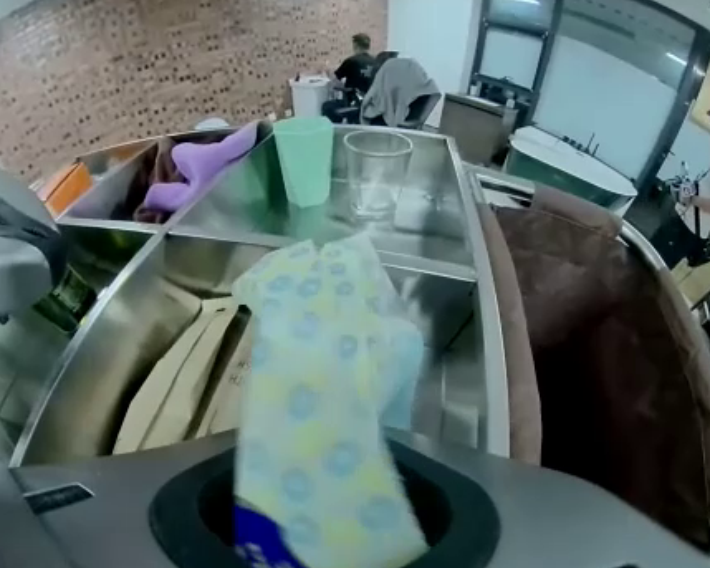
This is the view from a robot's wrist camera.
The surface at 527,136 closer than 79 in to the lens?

No.

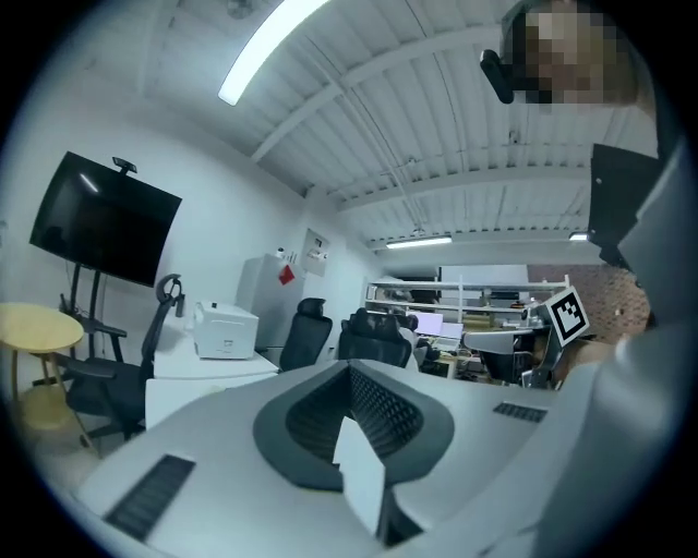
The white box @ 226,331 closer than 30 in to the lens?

No.

